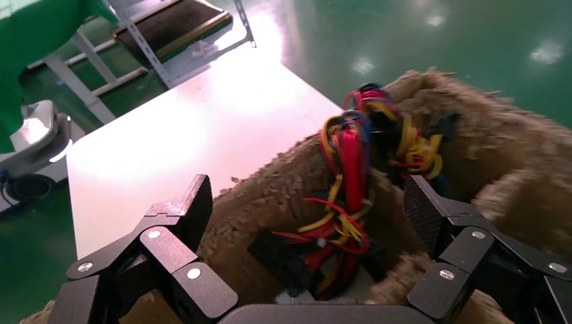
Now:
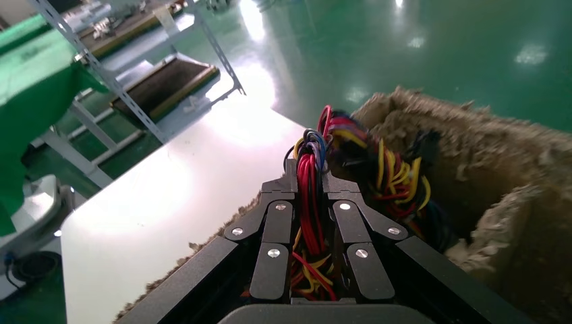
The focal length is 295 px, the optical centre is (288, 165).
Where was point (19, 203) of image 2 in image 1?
[19, 124]
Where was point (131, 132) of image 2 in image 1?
[133, 68]
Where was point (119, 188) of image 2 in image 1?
[127, 124]
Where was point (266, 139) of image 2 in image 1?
[279, 97]
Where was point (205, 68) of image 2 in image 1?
[218, 13]
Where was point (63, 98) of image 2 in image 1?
[71, 21]
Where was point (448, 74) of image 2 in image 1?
[462, 60]
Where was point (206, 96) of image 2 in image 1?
[216, 43]
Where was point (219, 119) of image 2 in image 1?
[231, 69]
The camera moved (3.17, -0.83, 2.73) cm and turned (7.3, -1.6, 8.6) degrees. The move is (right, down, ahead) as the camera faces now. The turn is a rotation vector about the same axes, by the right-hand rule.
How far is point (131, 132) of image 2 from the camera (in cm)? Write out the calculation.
Match in image 1: (133, 68)
Lens distortion: small
Corrected for the turn = (133, 68) rotated by (-7.3, 1.6, -8.6) degrees = (138, 131)
Disparity in x = 138 − 131 = 7 px, too small to triangulate
Estimated depth ≈ 245.7 cm
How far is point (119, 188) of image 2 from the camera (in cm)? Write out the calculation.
Match in image 1: (127, 124)
Lens distortion: small
Corrected for the turn = (127, 124) rotated by (-7.3, 1.6, -8.6) degrees = (137, 185)
Disparity in x = 137 − 119 = 18 px
Pixels from centre = 137 − 288 = -151 px
Depth = (focal length × move right − pixels from centre × move ahead) / disparity = (295 × 3.17 − (-151) × 2.73) / 18 = (935.15 − (-412.23)) / 18 = 1347.38 / 18 = 74.9 cm
